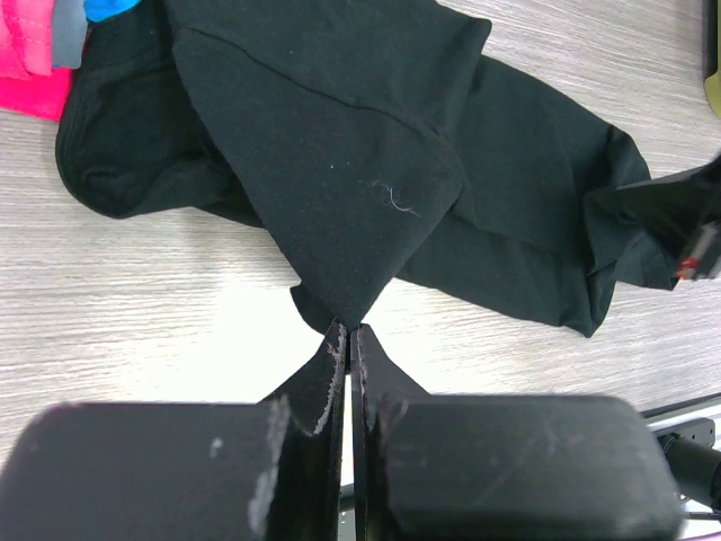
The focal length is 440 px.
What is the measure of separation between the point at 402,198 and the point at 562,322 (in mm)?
241

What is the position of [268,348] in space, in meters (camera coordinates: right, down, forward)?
(-0.068, 0.055, 0.323)

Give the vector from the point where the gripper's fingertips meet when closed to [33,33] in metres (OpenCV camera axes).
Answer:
(-0.132, -0.117, 0.031)

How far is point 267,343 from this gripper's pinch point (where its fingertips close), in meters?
0.188

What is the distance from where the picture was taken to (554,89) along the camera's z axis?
16.67 inches

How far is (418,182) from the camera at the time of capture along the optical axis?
12.67 inches

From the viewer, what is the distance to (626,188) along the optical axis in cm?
35.2

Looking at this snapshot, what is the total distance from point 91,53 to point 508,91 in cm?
32.4

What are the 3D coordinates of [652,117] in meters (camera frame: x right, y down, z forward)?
(0.335, -0.179, 0.503)

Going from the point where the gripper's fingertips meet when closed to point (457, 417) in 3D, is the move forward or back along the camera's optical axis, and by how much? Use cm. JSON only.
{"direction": "back", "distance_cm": 11.6}

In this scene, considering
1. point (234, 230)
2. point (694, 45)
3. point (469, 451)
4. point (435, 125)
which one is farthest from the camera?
point (694, 45)

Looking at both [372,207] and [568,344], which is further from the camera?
[568,344]

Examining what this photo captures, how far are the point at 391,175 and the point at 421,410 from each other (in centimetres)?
29.0

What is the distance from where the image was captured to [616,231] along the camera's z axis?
412 mm

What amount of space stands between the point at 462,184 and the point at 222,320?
21.4cm

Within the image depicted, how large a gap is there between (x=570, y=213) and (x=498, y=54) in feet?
0.539

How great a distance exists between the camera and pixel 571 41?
441 mm

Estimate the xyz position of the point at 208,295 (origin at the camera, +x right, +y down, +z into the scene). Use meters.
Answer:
(-0.105, 0.016, 0.303)

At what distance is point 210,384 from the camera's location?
0.306 metres

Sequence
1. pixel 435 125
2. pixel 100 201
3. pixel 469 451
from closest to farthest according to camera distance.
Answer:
pixel 469 451
pixel 100 201
pixel 435 125

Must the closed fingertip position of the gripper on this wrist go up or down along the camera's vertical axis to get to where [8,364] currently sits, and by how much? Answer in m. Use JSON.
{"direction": "down", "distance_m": 0.036}

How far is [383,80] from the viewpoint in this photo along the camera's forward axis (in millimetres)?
328

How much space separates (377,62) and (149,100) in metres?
0.163

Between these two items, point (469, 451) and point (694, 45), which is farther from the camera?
point (694, 45)

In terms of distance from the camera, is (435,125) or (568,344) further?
(568,344)

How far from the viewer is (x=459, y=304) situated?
1.299ft

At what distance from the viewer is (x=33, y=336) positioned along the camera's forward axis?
0.261 meters
